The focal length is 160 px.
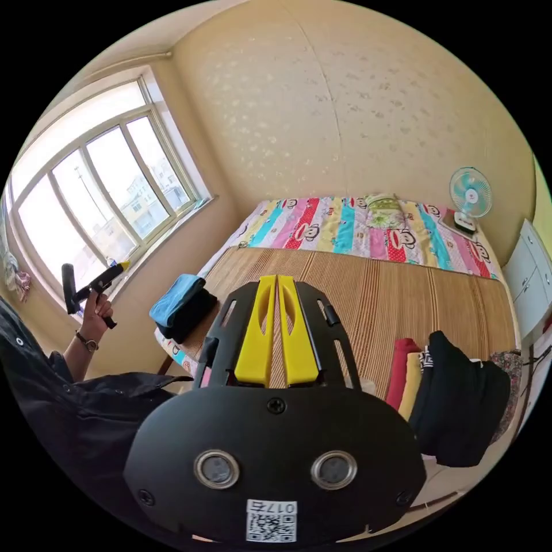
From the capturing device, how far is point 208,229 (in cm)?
192.5

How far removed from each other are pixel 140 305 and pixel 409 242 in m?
2.519

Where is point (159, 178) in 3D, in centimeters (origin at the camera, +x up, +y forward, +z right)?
(129.7, 145.6, -147.8)

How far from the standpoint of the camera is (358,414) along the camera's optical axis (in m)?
0.040

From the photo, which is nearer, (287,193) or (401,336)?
(401,336)

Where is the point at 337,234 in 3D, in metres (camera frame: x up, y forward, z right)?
(0.374, 1.185, 0.478)

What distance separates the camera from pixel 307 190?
164.9 cm

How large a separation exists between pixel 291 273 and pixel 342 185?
119.4 centimetres

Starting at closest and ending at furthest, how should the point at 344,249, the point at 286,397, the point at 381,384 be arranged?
the point at 286,397 < the point at 381,384 < the point at 344,249

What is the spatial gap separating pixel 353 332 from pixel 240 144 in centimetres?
216.1

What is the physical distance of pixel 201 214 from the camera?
1.787m

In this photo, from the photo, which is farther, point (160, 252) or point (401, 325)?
point (160, 252)

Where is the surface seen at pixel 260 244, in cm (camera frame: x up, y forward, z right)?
(33.7, 141.0, -15.1)

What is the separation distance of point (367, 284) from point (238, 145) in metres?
2.018

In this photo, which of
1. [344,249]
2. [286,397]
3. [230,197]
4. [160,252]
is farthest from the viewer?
[230,197]

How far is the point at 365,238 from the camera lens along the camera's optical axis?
108.0 centimetres

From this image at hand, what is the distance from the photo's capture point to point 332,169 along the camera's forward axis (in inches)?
52.75

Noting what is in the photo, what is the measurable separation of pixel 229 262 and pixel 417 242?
1.510 meters

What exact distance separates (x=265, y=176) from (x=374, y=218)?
1.346 metres

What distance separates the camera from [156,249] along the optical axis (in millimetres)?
1411

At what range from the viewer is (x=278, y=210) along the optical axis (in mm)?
1716

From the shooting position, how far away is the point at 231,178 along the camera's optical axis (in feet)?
6.278
